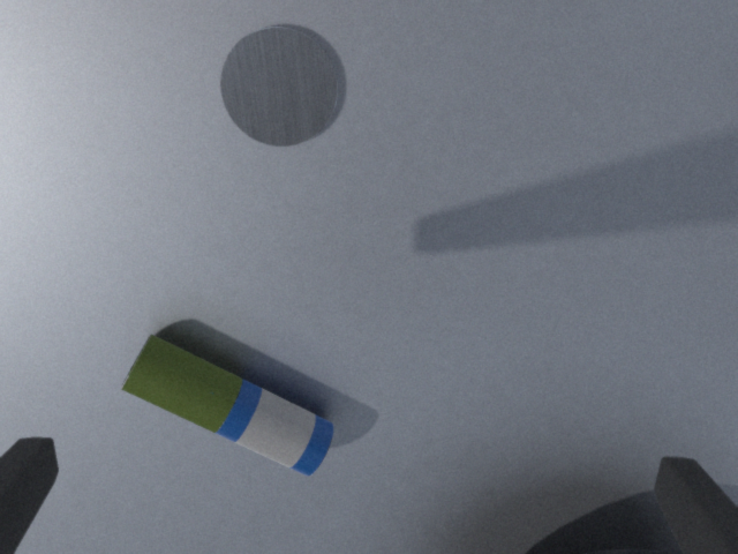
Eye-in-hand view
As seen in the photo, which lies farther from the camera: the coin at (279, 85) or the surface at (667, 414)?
the surface at (667, 414)

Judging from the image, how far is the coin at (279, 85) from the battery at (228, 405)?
2.9 inches

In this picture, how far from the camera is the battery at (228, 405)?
6.3 inches

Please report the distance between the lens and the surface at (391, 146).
5.9 inches

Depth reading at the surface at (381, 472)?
7.3 inches

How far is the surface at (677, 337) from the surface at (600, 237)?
1.4 inches

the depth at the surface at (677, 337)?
6.7 inches

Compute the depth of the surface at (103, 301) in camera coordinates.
6.4 inches

